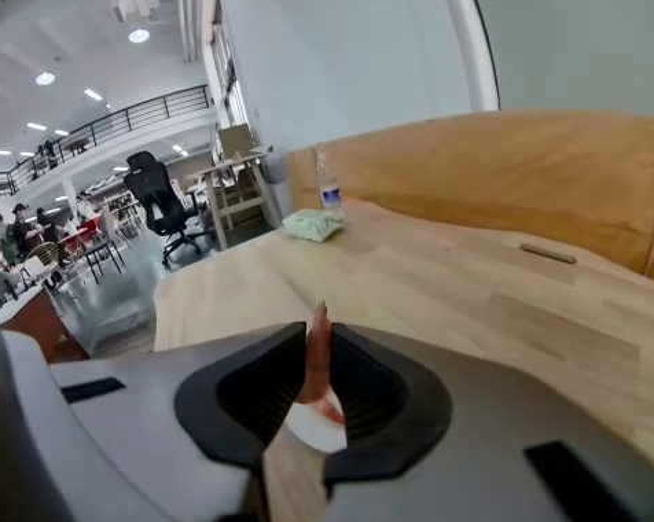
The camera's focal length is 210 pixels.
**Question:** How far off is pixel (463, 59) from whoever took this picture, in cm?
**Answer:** 30.5cm

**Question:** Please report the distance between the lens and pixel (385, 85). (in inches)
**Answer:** 21.0in

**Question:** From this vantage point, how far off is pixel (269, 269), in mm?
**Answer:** 518mm

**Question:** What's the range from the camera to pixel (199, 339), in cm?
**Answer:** 34.7cm

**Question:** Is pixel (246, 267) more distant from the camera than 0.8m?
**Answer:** no

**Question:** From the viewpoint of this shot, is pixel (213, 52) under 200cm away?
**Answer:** no

